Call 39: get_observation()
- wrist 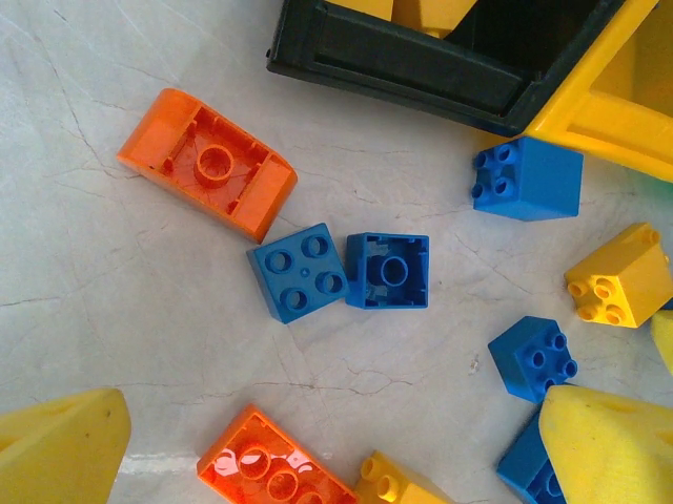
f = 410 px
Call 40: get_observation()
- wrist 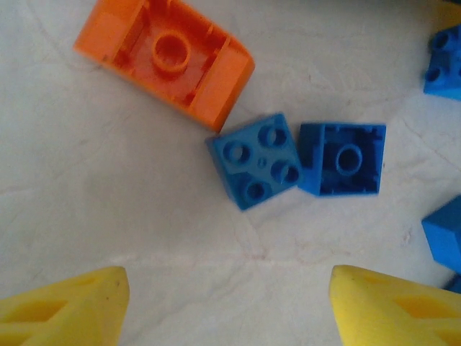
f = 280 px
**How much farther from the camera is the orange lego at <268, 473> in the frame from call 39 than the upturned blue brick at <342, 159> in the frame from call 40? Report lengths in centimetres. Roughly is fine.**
4

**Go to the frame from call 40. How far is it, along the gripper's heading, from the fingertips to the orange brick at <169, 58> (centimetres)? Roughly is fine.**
4

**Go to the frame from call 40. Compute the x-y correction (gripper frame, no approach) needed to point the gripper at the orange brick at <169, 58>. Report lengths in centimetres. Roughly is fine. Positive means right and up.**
(-2, 6)

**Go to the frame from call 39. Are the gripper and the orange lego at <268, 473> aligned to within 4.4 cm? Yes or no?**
no

